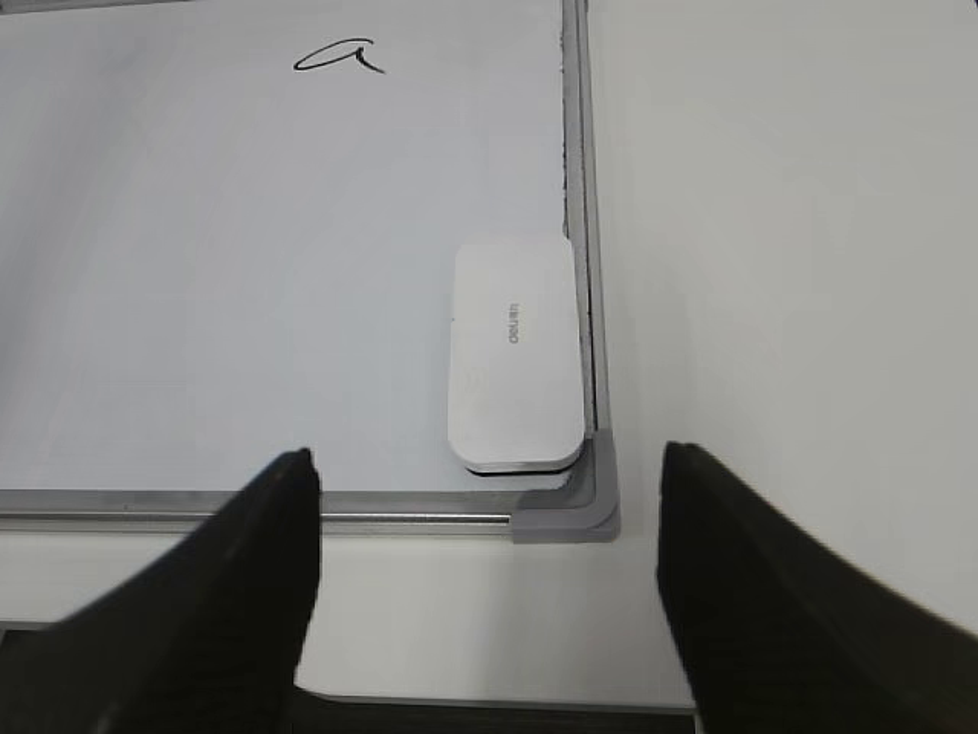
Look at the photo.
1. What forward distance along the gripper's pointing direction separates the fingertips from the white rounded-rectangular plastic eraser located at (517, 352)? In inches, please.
approx. 9 in
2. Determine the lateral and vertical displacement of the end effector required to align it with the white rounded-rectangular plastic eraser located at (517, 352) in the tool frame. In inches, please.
right 1 in; down 3 in
